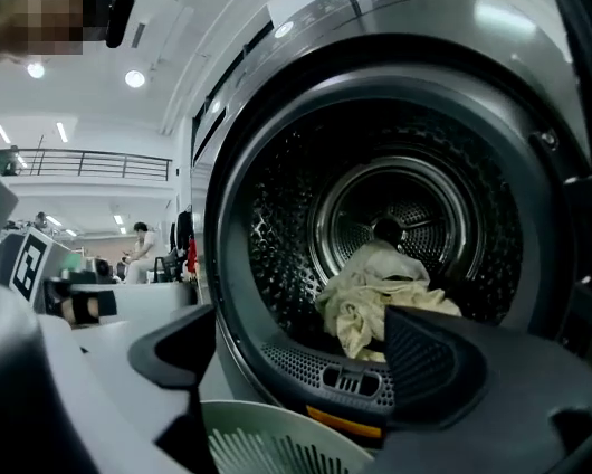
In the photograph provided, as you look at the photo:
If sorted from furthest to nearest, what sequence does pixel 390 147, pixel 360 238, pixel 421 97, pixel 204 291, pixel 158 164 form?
1. pixel 158 164
2. pixel 360 238
3. pixel 390 147
4. pixel 204 291
5. pixel 421 97

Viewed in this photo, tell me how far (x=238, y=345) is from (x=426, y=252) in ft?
1.818

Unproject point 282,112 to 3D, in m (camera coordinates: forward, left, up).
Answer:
(0.166, 0.016, 0.145)

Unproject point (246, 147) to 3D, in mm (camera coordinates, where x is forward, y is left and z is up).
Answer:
(208, 69, 123)

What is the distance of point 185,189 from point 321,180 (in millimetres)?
4079

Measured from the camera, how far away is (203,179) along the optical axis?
10.68 inches

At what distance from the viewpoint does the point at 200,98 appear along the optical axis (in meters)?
3.126

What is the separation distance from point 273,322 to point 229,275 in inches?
4.88

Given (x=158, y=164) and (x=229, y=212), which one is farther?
(x=158, y=164)

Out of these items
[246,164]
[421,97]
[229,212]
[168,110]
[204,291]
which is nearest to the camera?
[421,97]

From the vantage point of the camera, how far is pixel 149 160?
12.011ft

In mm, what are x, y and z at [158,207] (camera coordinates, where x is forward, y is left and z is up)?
(4074, 4057, 804)

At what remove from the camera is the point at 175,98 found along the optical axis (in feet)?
9.569

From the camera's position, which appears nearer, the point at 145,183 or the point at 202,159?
the point at 202,159

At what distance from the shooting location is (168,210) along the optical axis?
167.86 inches

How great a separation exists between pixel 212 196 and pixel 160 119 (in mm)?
6093

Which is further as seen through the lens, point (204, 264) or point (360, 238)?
point (360, 238)

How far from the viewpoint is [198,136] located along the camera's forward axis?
1.051ft

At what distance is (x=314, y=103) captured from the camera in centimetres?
14.3

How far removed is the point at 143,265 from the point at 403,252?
3156 mm

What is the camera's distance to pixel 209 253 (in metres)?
0.293

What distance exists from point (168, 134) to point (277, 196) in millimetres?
6222

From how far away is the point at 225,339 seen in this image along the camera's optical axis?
0.894ft
